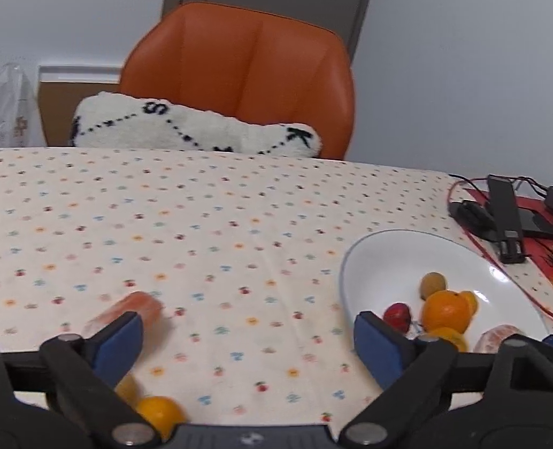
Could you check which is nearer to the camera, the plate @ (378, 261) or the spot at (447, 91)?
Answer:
the plate @ (378, 261)
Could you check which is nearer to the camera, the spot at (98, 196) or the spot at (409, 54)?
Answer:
the spot at (98, 196)
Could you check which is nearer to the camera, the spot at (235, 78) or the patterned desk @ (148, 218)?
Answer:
the patterned desk @ (148, 218)
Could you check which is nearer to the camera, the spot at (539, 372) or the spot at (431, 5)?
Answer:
the spot at (539, 372)
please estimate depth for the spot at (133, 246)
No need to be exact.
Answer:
0.32 meters
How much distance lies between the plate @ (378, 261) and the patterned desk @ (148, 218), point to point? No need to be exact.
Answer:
0.21 meters
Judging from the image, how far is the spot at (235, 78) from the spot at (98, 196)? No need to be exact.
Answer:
0.52 meters
